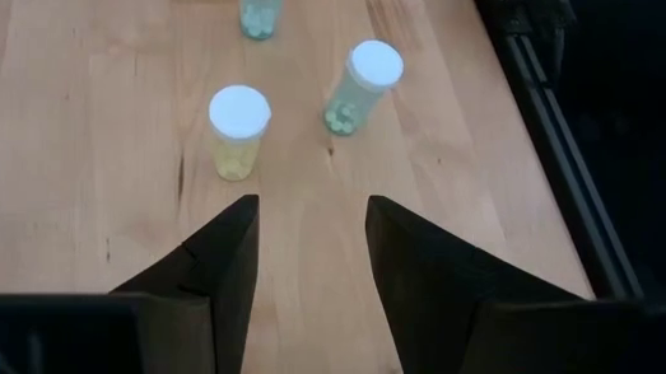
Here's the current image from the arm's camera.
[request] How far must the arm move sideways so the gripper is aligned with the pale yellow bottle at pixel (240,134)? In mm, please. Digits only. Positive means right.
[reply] -26
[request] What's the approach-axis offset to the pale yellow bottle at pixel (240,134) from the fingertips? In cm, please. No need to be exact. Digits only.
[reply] 8
